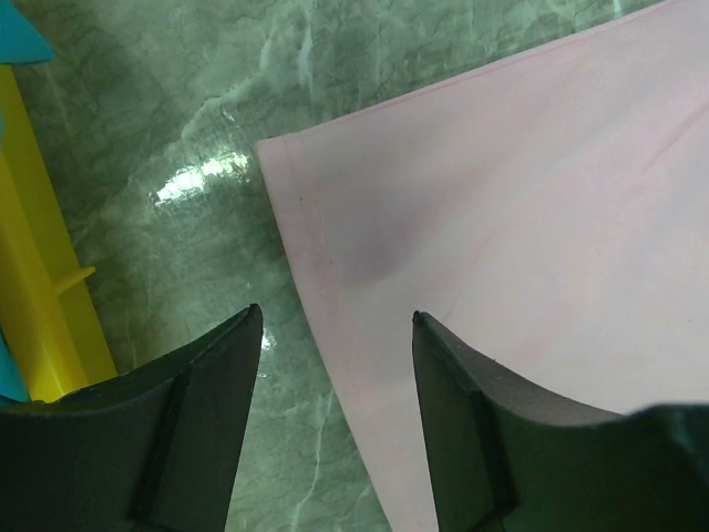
From where this photo was taken, how far away is the spot at (23,42)?
Answer: 97 millimeters
How much more distant than the spot at (583,489) is the spot at (309,374)?
Answer: 166 millimeters
Compare the depth of the spot at (233,313) and the spot at (460,481). Which is farther?
Answer: the spot at (233,313)
Which has the larger distance to the camera, the spot at (649,63) or the spot at (217,416)?
Answer: the spot at (649,63)
